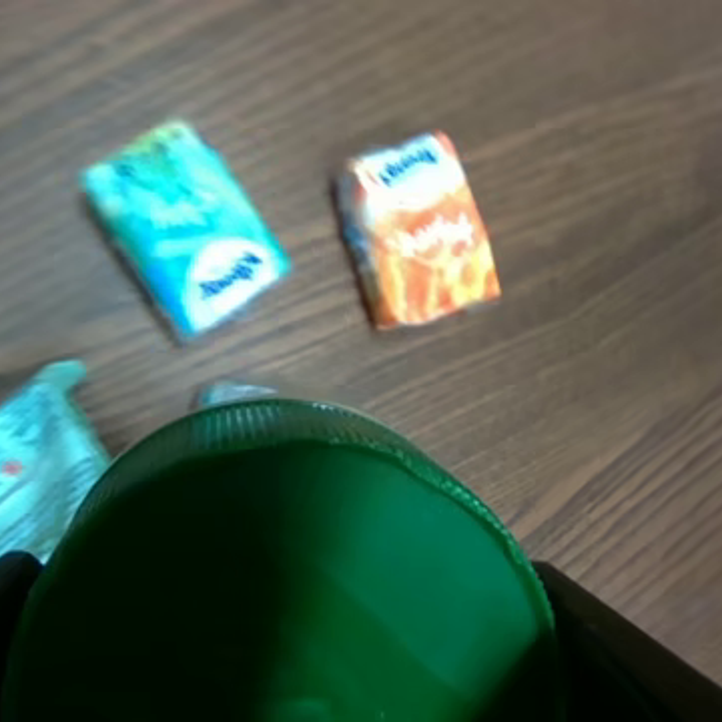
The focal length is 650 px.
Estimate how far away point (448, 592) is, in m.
0.078
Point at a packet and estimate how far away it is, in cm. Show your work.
Location: (183, 221)
Edge pixels: (130, 145), (239, 308)
Apparent size = √((239 - 130)² + (308 - 145)²) = 196 px
True size ≈ 7.4 cm
Depth = focal length · true size / apparent size = 650 · 7.4 / 196 = 24.5 cm
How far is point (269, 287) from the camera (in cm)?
28.5
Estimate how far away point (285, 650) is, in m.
0.075
